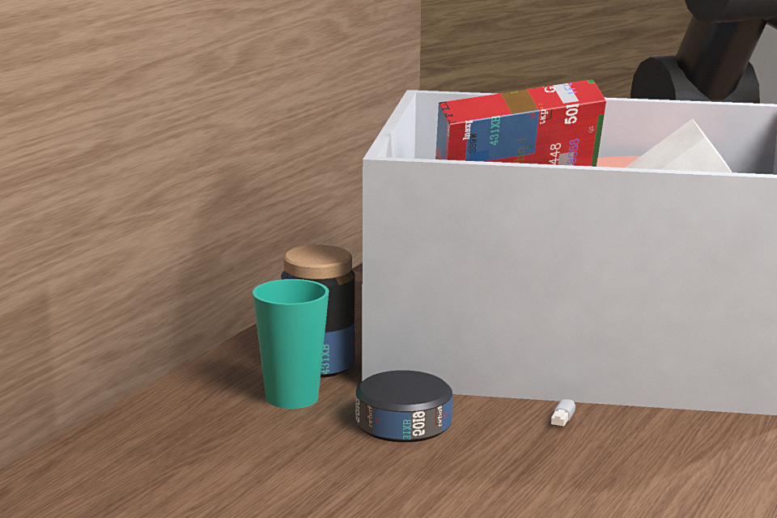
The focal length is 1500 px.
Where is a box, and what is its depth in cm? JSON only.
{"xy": [524, 126], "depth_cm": 141.9}
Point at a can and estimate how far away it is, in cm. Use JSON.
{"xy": [403, 405], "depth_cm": 127.6}
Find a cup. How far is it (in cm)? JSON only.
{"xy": [290, 339], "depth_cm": 132.4}
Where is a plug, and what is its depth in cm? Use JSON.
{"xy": [563, 412], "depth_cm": 132.1}
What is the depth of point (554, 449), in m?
1.28
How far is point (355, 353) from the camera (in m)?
1.48
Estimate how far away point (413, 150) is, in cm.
161.0
